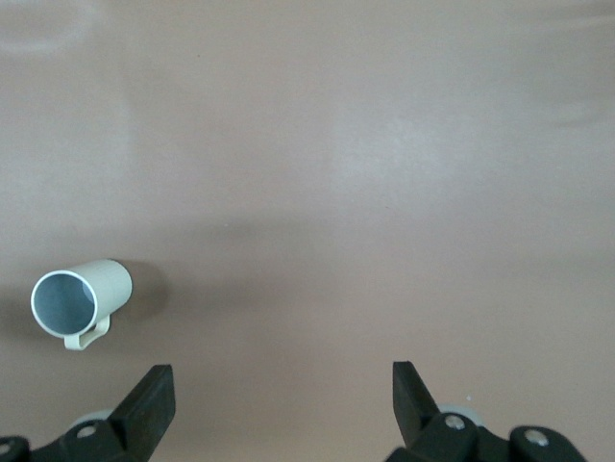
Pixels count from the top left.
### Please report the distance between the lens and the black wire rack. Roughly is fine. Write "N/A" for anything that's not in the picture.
N/A

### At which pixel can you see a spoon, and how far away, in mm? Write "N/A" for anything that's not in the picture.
N/A

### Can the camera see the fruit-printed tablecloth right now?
No

### distance camera the cup
Roughly is fine. Write "N/A" for anything that's not in the picture.
Roughly 510 millimetres.

